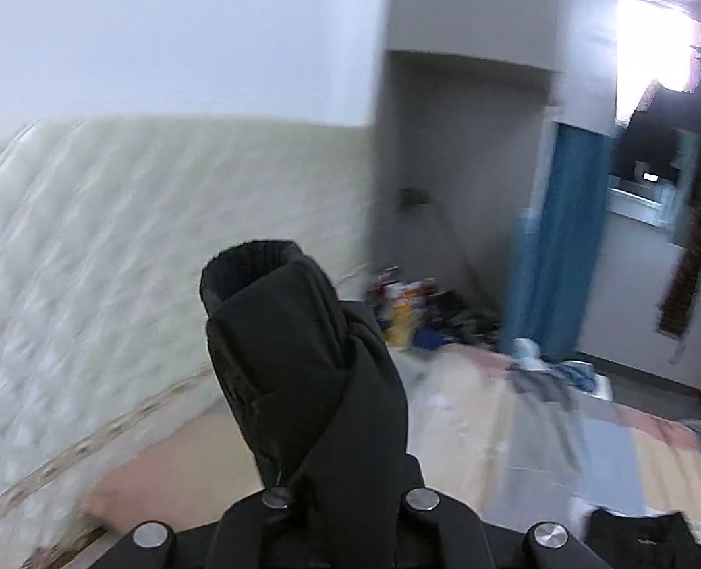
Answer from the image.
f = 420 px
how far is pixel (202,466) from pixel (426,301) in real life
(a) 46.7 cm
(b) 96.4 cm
b
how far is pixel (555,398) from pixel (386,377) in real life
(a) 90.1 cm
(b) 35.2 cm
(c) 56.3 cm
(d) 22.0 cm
a
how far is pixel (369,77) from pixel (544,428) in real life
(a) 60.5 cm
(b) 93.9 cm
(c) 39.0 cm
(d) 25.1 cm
b
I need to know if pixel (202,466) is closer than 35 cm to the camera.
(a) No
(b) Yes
a
